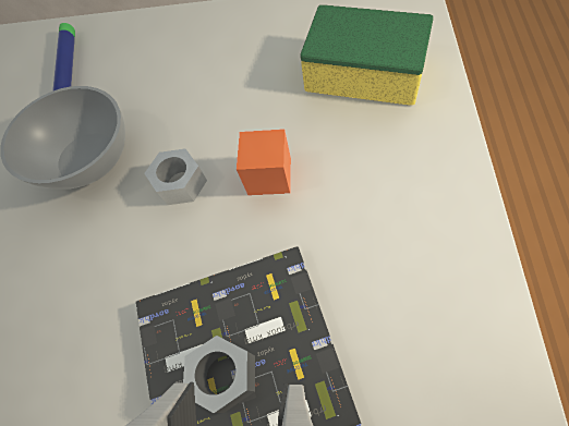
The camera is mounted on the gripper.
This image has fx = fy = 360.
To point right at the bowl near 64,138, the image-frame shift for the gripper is up.
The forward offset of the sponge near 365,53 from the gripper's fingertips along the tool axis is 22.3 centimetres.
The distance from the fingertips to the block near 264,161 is 19.6 centimetres.
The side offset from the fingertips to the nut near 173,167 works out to 9.7 centimetres left.
